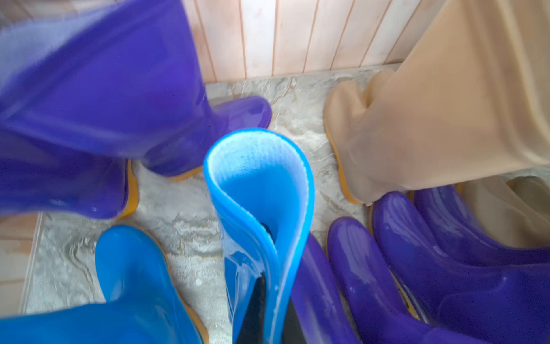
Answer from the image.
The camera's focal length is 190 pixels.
The range from the camera to pixel 416,80 is 0.197 m.
In this image, the depth of pixel 318,226 is roughly 0.349 m.
Pixel 125,287 appears at a camera distance of 0.248 m.
